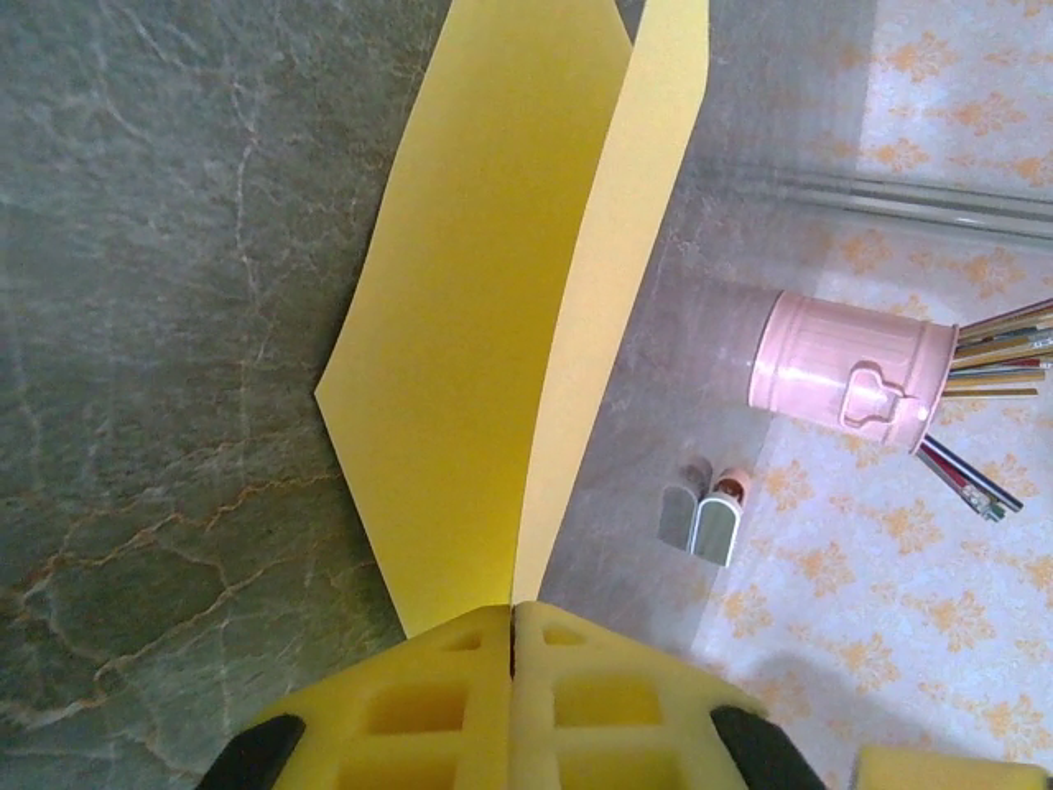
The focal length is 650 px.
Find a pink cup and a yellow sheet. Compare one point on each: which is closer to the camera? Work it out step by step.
Pink cup: at (858, 371), depth ≈ 42.8 cm
Yellow sheet: at (463, 385), depth ≈ 11.3 cm
Compare the depths: 11.3 < 42.8
Answer: yellow sheet
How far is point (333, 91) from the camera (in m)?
0.088
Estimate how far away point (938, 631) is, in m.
0.620
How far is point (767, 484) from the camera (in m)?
0.715
